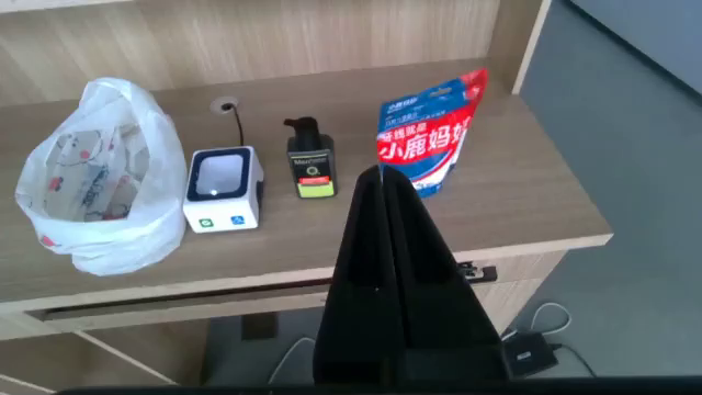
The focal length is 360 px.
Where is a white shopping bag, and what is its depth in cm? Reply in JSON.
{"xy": [94, 180], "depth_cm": 59.1}
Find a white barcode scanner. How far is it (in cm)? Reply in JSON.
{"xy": [223, 188], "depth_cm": 50.6}
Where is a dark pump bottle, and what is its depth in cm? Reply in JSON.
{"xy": [310, 162], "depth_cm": 49.9}
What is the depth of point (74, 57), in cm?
70.0
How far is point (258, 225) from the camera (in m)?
0.529
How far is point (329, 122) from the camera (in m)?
0.688
